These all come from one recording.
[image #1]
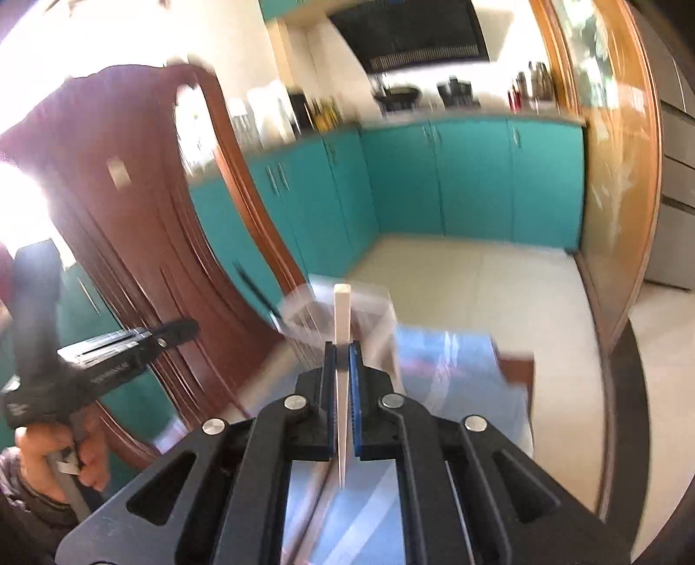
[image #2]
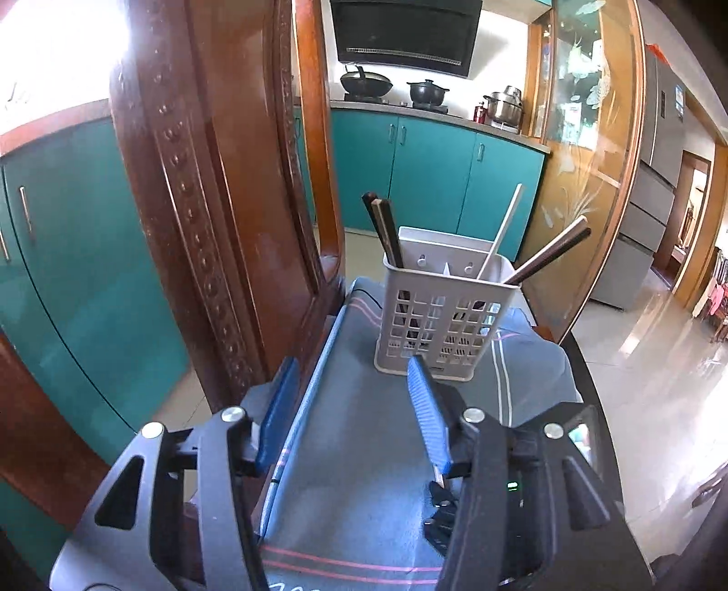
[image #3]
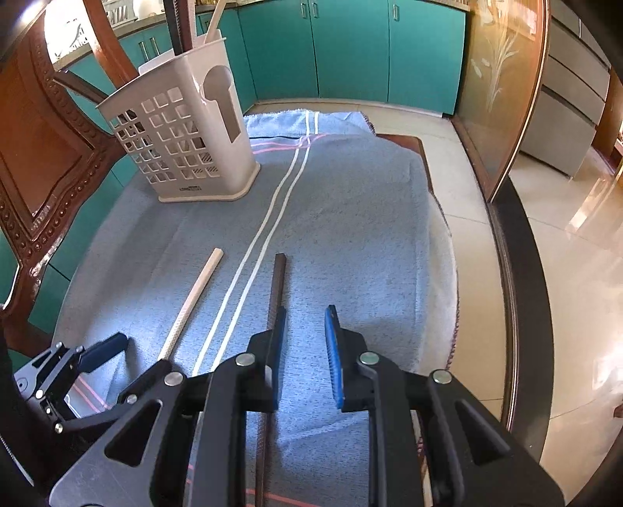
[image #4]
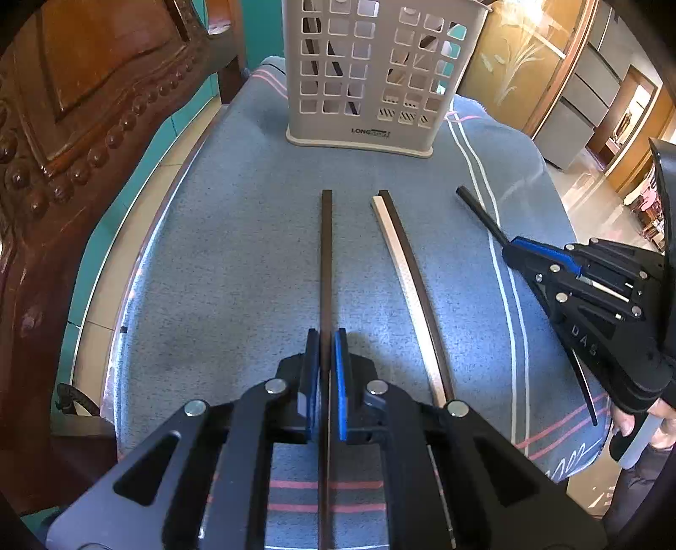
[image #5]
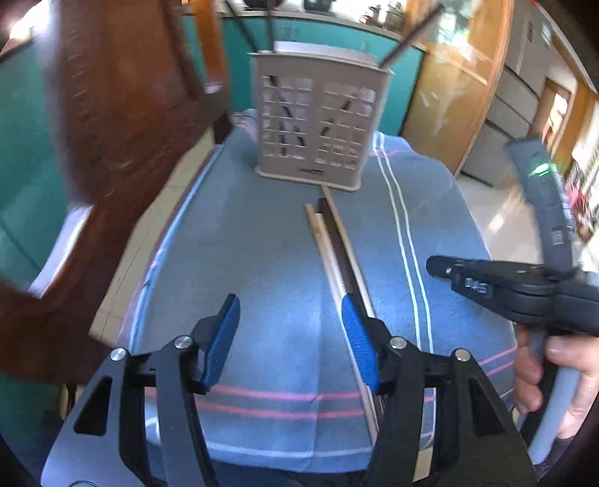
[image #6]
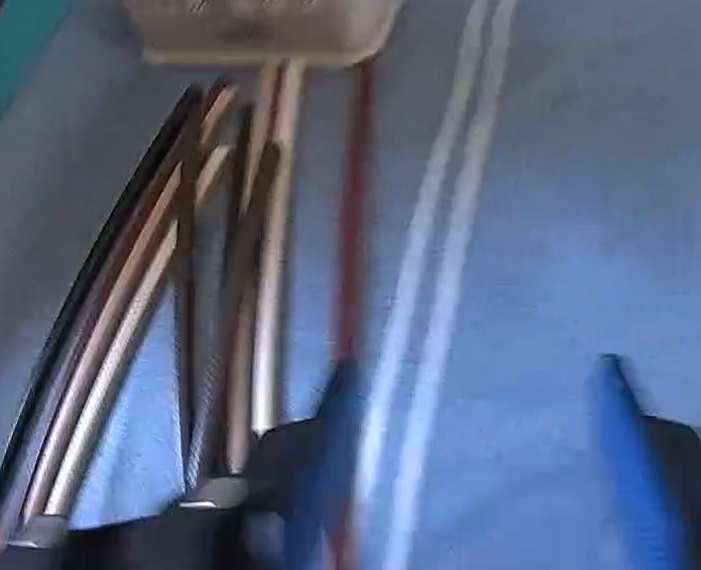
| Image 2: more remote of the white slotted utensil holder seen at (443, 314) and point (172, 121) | white slotted utensil holder seen at (443, 314) |
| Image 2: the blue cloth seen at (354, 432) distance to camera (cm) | 26.8 |
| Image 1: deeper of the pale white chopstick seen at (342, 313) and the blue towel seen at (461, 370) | blue towel |
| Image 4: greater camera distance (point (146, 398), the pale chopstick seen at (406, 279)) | pale chopstick seen at (406, 279) |
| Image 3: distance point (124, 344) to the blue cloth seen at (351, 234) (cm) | 20.9 |
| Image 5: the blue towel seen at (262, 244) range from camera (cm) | 21.0 |
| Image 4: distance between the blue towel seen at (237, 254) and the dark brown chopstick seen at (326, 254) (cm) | 5.3 |
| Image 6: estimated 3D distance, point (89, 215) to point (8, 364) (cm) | 6.9 |
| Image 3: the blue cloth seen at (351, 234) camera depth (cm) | 17.3 |
